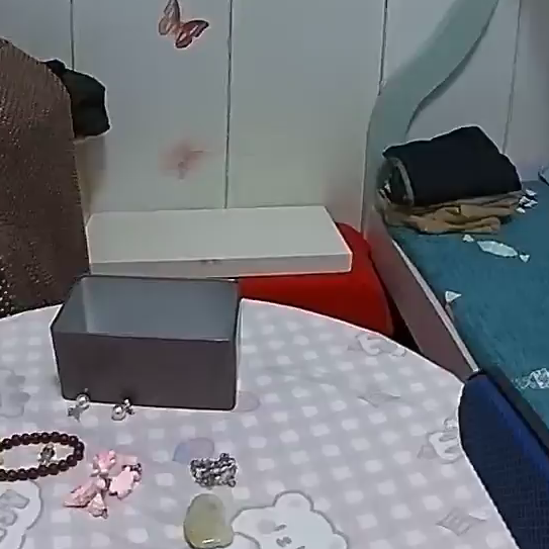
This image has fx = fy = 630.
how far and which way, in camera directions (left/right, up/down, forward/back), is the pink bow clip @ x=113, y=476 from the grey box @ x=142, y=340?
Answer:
0.017 metres to the left, 0.090 metres down, 0.049 metres back.
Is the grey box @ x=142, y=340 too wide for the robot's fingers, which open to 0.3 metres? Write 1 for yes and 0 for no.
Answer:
0
